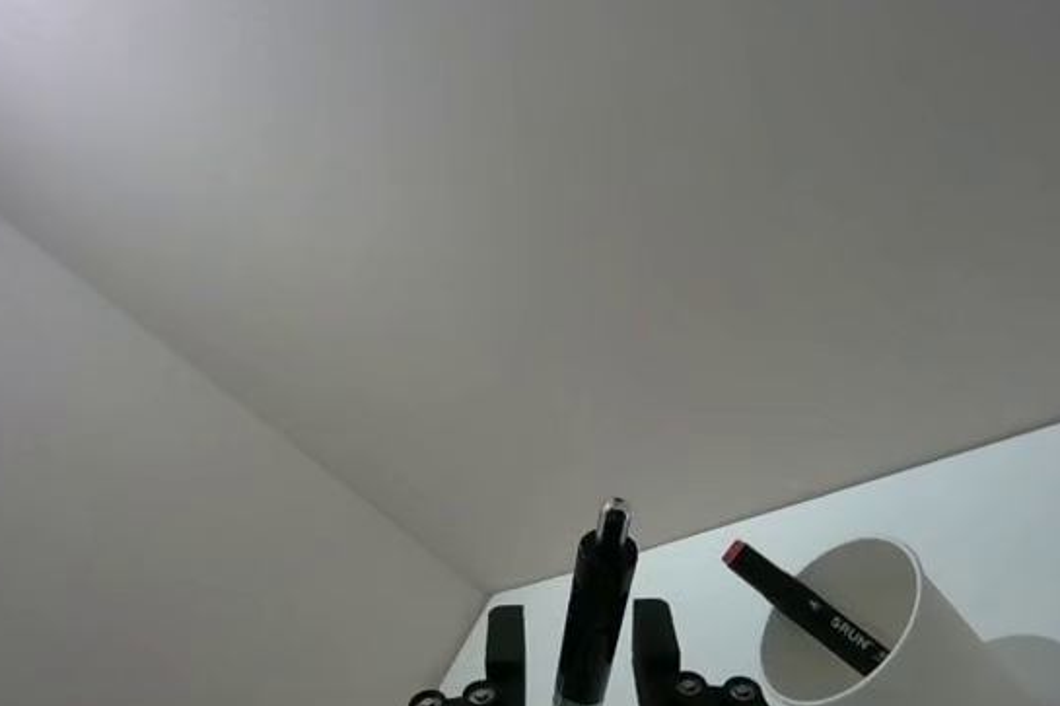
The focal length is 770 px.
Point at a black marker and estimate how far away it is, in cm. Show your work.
Position in the image: (605, 549)
Edge pixels: (562, 637), (615, 647)
Size in pixels = √((615 - 562)² + (647 - 637)²) = 54 px
Real size ≈ 1.1 cm
Depth = focal length × real size / size in pixels = 770 × 1.1 / 54 = 15.7 cm
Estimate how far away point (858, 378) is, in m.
0.53
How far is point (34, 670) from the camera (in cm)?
77.9
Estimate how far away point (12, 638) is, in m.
0.78
